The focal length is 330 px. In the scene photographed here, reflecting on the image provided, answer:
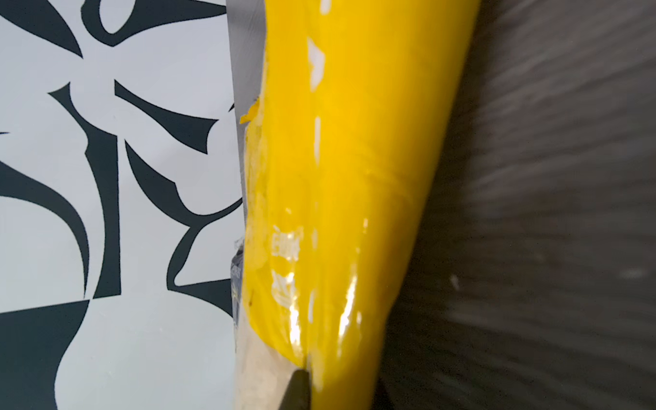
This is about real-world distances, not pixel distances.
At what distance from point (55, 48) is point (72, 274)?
0.221 metres

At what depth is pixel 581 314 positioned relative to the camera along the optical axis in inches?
1.94

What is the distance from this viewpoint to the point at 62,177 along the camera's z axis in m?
0.354

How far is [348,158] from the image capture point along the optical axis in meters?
0.063

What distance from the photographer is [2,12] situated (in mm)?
343

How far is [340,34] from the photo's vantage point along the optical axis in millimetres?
60

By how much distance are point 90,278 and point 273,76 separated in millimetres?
365

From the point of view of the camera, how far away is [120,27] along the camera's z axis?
38.0cm

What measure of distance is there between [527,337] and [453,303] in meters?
0.019

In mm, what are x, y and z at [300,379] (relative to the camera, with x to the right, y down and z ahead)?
(-7, 43, 88)

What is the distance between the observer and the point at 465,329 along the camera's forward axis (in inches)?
2.87

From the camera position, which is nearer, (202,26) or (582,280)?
(582,280)

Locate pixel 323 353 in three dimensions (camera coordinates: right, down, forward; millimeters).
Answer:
(-1, 30, 71)

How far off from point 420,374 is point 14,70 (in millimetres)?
456

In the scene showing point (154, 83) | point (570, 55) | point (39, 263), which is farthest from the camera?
point (154, 83)

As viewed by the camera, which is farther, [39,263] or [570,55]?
[39,263]

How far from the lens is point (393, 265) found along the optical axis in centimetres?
6.6

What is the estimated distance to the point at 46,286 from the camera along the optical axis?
0.343 metres

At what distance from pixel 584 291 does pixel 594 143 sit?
21mm

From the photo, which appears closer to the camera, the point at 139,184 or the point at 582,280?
the point at 582,280

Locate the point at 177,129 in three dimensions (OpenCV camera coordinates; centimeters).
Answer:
(-17.7, -8.3, 39.6)

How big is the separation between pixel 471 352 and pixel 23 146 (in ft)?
1.443

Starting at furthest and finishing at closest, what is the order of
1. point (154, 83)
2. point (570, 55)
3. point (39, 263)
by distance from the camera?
1. point (154, 83)
2. point (39, 263)
3. point (570, 55)
